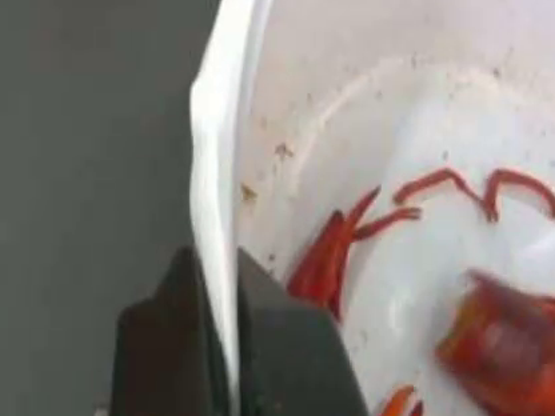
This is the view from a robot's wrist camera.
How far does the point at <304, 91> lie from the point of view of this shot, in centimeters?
Approximately 19.0 centimeters.
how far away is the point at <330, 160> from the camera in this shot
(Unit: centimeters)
Around 19.9 centimeters.
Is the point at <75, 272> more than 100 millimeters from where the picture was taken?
Yes
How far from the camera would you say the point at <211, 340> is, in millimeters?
It's roughly 112 millimeters from the lens.
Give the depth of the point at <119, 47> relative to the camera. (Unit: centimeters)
I'd say 23.7 centimeters.
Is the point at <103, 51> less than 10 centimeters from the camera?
No
